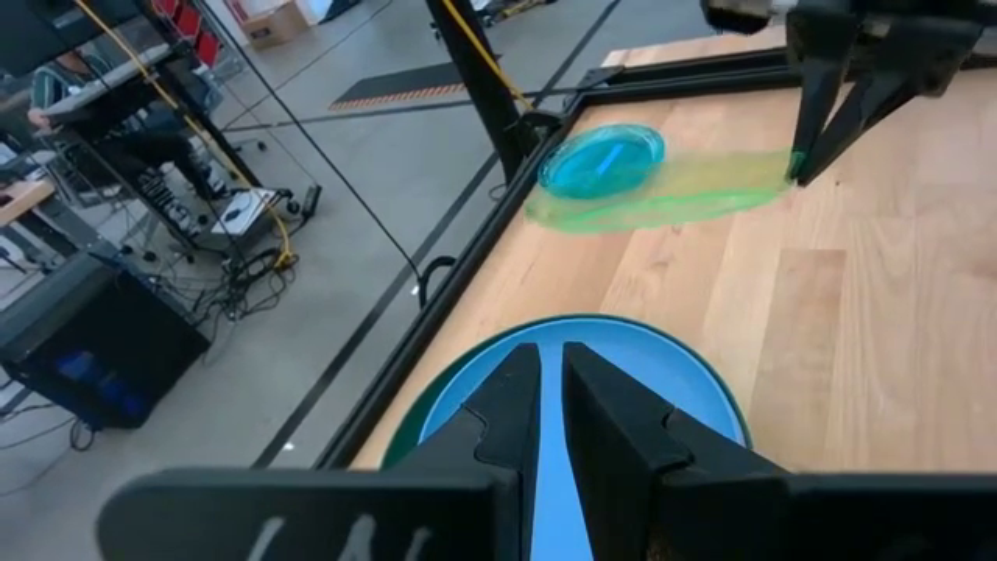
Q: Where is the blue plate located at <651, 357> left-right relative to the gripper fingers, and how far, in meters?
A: right: 0.091 m
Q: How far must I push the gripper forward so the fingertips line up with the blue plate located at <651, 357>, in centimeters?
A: roughly 21.2 cm
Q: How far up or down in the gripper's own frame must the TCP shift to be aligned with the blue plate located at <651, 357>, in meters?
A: down: 0.108 m
